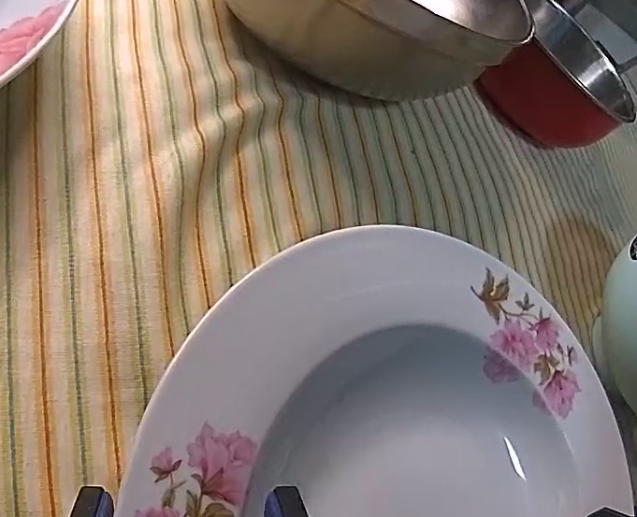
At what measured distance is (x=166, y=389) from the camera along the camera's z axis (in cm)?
11.9

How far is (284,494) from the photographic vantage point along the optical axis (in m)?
0.112

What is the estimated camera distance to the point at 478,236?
24.6 cm

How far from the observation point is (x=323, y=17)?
18.5 centimetres

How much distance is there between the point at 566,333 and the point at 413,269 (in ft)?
0.252

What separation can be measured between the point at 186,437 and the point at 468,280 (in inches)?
4.36

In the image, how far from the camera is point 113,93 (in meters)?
0.180

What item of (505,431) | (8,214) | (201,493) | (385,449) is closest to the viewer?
(201,493)

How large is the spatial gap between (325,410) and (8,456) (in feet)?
0.279

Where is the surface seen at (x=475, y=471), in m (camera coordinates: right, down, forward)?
(0.056, 0.069, 0.182)

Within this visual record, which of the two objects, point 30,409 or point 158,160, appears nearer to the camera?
point 30,409

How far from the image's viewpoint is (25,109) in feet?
0.529

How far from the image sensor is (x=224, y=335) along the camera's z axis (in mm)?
133

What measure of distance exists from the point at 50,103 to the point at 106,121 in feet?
0.064

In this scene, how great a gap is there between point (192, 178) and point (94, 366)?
0.068 meters

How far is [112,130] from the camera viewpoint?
17.3cm

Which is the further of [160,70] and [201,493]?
[160,70]

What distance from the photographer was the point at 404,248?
0.583 ft

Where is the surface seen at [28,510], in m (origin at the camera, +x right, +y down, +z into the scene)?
(-0.068, 0.059, 0.114)

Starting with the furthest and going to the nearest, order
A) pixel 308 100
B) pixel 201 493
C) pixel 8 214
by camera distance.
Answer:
1. pixel 308 100
2. pixel 8 214
3. pixel 201 493

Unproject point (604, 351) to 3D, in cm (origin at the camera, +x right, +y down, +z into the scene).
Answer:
(14.2, 3.9, 25.5)

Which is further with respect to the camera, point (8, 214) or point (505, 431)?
point (505, 431)

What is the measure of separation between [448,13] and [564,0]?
19.8cm
